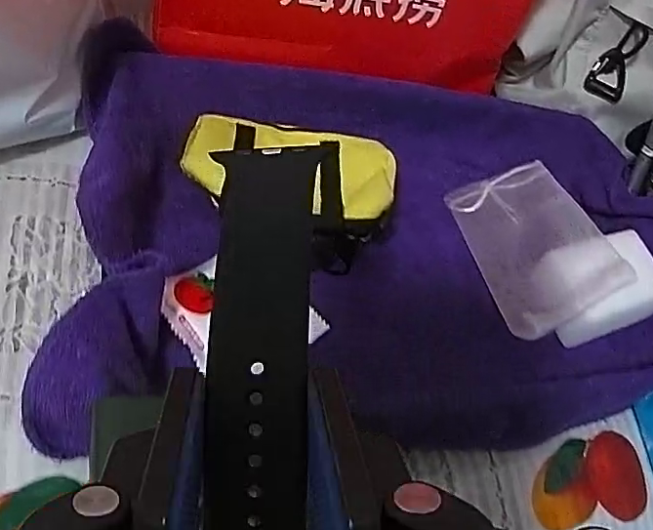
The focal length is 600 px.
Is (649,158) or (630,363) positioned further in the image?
(649,158)

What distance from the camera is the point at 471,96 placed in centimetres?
38.1

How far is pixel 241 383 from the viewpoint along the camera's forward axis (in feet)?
0.377

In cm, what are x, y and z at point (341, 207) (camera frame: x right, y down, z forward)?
(0.7, -2.8, 29.5)

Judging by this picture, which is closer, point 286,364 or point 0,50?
point 286,364

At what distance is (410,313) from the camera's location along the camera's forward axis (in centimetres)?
30.2

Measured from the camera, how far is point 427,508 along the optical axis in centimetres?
7.6

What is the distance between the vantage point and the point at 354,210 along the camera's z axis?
29.6 centimetres

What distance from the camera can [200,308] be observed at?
26.0cm

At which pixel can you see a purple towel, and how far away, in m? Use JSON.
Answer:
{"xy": [416, 336], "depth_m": 0.295}

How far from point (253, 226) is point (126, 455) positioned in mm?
67

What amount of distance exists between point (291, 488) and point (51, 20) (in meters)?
0.247

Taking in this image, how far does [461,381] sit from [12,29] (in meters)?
0.264

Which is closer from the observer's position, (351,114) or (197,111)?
(197,111)

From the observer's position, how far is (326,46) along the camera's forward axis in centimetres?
33.7

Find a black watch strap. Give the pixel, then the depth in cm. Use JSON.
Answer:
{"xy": [262, 328], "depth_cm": 12.3}

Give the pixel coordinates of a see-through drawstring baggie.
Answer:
(525, 240)

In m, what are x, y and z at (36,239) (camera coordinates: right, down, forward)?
(-0.141, -0.011, 0.268)

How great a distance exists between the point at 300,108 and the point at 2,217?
178 mm

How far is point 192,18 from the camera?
12.13 inches
